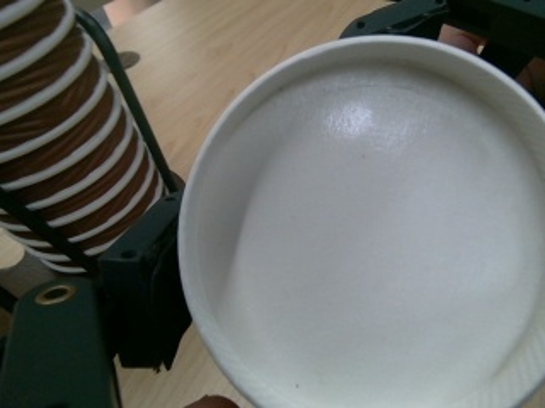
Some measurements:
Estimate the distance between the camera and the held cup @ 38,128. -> around 156 millimetres
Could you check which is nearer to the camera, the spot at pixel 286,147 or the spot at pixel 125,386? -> the spot at pixel 286,147
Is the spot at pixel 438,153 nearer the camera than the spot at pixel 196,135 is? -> yes
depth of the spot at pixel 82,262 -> around 207 millimetres
